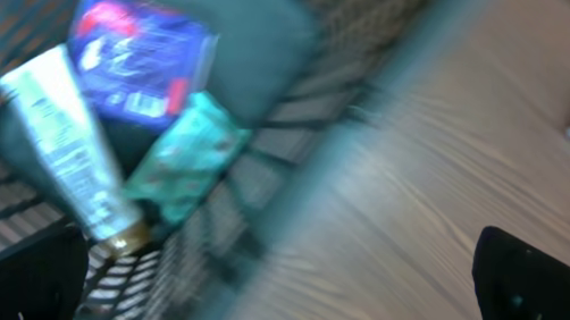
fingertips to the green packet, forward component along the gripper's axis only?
roughly 10.4 in
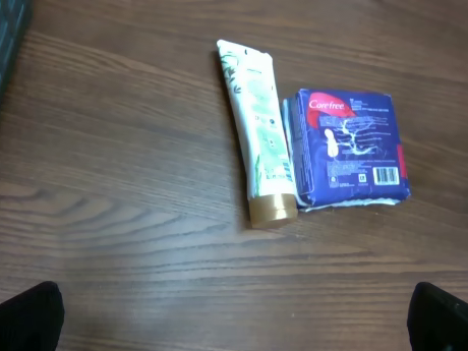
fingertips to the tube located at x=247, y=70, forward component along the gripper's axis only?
roughly 12.2 in
